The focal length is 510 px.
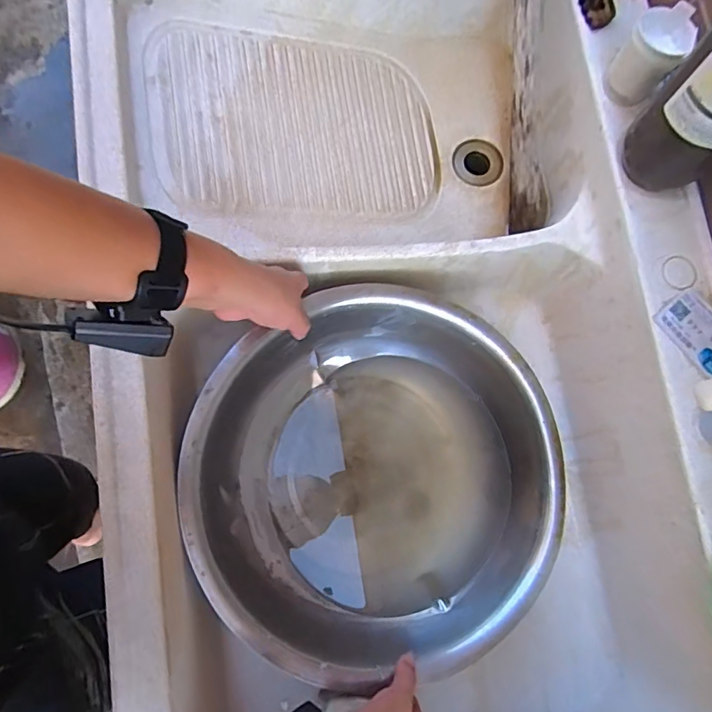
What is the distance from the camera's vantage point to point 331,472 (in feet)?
2.090

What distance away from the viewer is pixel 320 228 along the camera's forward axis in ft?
1.882

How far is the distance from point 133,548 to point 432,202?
1.634 feet

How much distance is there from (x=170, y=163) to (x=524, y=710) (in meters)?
0.731

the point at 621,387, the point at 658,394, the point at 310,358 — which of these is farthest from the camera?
the point at 310,358

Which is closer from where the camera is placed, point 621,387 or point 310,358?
point 621,387

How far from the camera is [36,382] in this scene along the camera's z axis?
1.289 m

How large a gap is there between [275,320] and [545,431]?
0.338 metres

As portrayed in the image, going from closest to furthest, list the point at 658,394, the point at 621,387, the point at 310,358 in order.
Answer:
the point at 658,394 → the point at 621,387 → the point at 310,358

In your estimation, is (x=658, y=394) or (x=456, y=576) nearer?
(x=658, y=394)

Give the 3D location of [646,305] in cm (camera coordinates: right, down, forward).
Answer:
(28.5, -4.8, 50.5)

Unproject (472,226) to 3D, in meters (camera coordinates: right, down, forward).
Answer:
(0.147, -0.161, 0.654)

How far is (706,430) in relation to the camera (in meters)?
0.469

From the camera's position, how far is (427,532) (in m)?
0.630

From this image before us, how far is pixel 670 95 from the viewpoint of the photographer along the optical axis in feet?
1.461

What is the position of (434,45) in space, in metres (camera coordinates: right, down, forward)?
(0.103, -0.403, 0.696)

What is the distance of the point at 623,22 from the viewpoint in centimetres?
57.0

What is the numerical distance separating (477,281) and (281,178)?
0.901 feet

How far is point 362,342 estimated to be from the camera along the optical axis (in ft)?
1.988

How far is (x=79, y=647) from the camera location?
47.7 centimetres

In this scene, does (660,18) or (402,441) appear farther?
(402,441)

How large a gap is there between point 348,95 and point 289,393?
37.0cm

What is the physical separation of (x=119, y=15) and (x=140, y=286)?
0.378m
